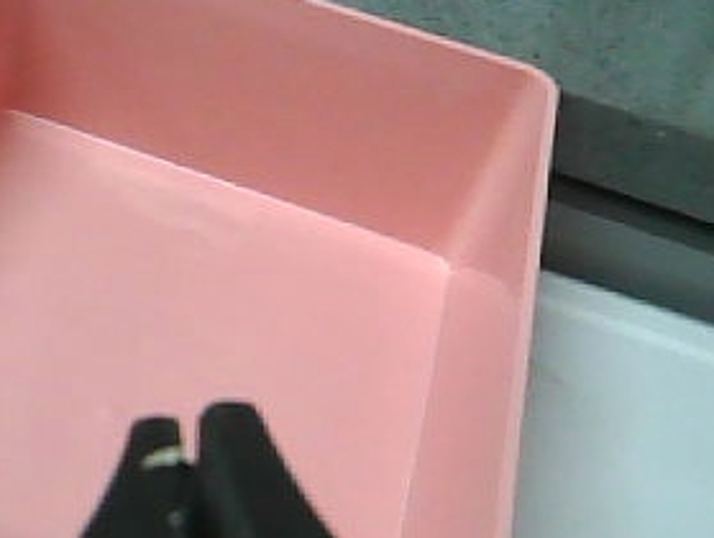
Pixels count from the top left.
Tell me how far into the scene the spot at (344,216) sits, measured from the camera. (Unit: inches)
Answer: 21.6 in from the camera.
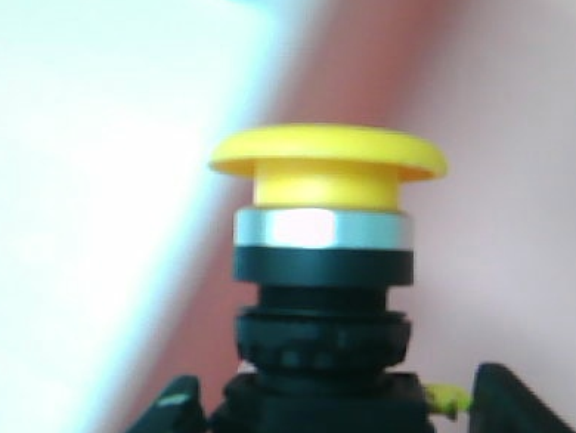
Tell me how far into the scene the spot at (535,22) sits, measured from the camera. (Unit: inches)
Answer: 9.8 in from the camera.
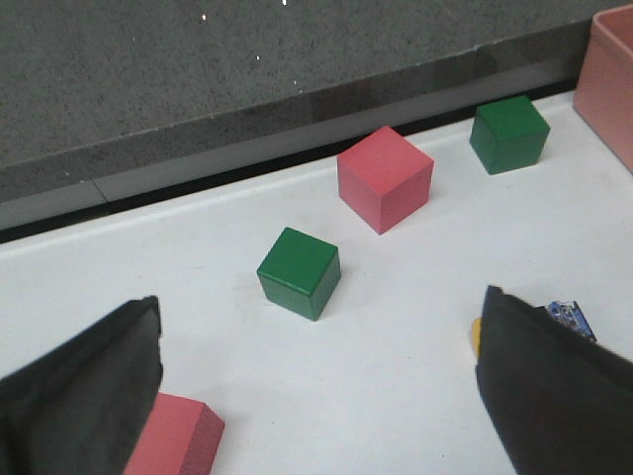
Tell me how far into the scene the spot at (245,234) sits, measured from the camera. (Unit: inches)
Answer: 18.2 in from the camera.
